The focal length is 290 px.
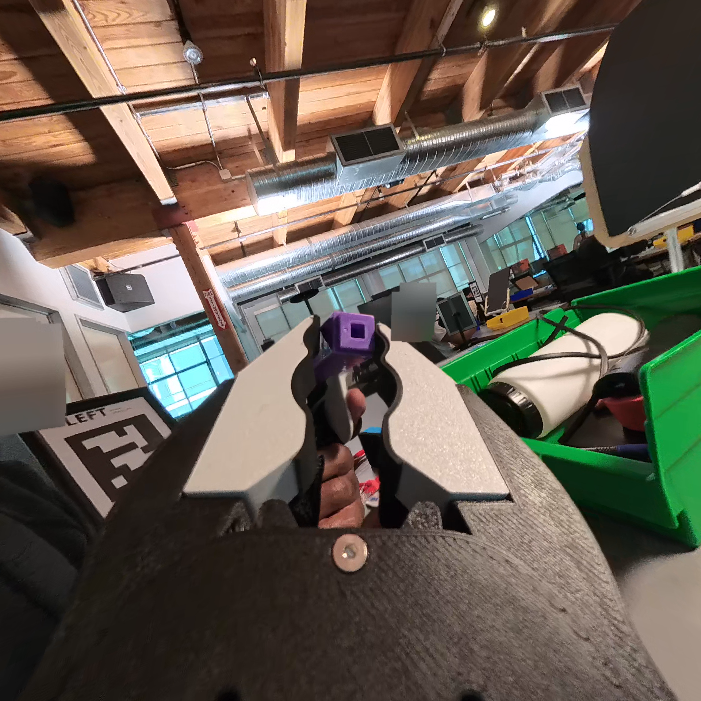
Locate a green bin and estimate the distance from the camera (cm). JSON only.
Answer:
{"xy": [667, 410], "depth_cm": 14.1}

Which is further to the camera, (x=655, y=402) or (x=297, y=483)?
(x=655, y=402)

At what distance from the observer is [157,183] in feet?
8.698

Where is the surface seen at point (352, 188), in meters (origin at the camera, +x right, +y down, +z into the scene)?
(0.021, -1.715, 3.116)

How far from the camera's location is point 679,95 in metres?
0.430

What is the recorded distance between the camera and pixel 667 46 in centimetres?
44.9

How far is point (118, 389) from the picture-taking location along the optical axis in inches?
128.59

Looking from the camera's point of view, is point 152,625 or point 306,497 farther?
point 306,497

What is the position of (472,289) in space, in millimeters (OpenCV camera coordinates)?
(1596, -797, 3832)

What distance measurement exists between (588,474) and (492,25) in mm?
4418

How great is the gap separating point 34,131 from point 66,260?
106.7 cm

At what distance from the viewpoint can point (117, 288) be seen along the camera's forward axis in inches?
147.34

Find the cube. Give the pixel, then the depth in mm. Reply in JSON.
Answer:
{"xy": [349, 337], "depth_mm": 130}

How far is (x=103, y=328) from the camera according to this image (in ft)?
11.293

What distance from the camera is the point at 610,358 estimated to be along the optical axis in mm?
296

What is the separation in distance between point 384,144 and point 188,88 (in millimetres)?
1689

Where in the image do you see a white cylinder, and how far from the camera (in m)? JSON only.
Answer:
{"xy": [569, 371], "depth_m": 0.295}

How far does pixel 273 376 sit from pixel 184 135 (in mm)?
3648

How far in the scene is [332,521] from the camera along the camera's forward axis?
0.649 ft

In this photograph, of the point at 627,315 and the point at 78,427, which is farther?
the point at 78,427
